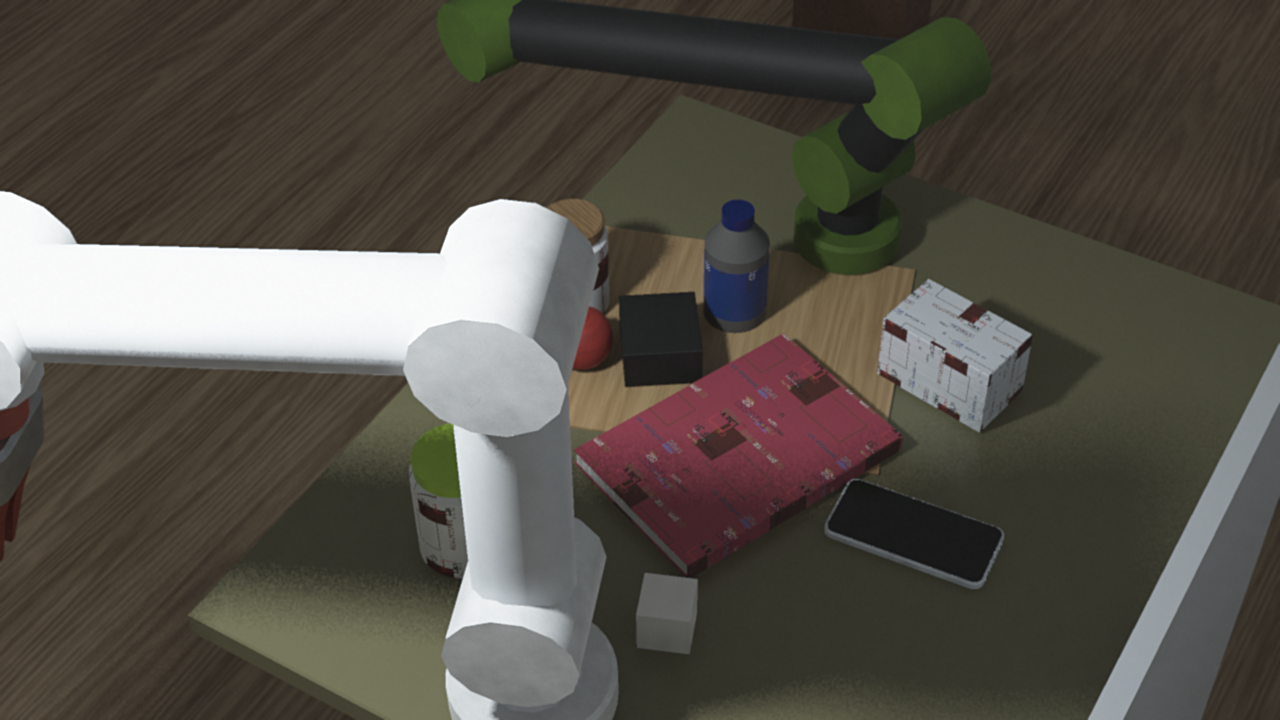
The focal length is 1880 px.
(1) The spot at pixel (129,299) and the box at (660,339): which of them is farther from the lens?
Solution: The box at (660,339).
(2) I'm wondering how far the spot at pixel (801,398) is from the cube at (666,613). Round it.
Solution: 0.3 metres.
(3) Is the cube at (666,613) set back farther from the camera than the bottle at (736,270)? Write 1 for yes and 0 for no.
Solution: 0
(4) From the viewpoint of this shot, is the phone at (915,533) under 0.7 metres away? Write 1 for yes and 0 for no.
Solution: 0
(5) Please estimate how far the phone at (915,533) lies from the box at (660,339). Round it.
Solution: 0.3 metres.
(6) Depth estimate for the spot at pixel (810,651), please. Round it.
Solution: 1.5 metres.
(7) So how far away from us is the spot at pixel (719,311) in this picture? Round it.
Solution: 1.7 metres.
